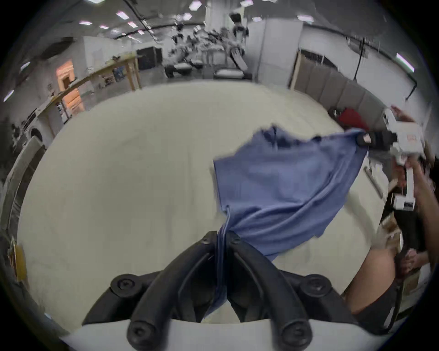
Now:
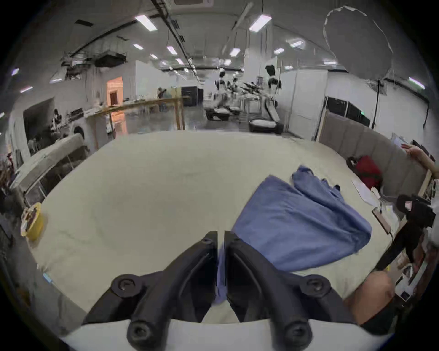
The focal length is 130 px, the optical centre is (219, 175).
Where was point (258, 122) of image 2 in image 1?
[223, 72]
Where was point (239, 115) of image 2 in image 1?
[202, 69]
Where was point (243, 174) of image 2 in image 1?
[205, 125]
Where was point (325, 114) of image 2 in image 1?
[300, 62]
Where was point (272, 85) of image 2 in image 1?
[238, 32]
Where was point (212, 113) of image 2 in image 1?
[172, 70]
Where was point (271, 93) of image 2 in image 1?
[236, 41]
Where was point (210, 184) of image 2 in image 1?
[159, 145]
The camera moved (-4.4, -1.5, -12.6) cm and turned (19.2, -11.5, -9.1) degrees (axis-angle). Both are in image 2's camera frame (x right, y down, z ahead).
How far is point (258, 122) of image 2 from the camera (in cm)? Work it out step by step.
In image 1: (223, 72)
Lens distortion: too large to triangulate
Depth by eye ≈ 233.2 cm
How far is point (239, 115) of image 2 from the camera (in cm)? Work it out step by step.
In image 1: (202, 69)
Lens distortion: too large to triangulate
Depth by eye ≈ 449.8 cm
